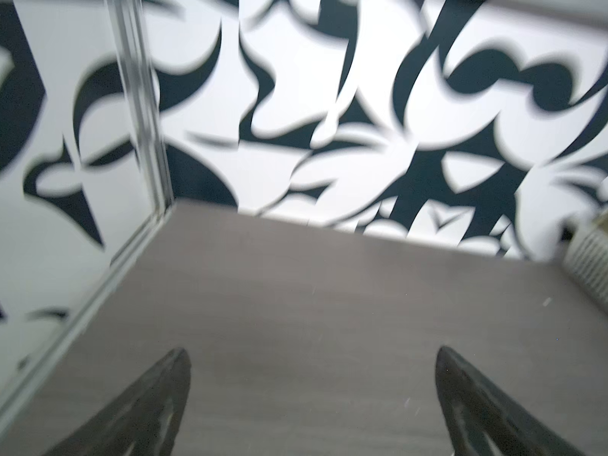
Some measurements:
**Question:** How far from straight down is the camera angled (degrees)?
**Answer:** 52

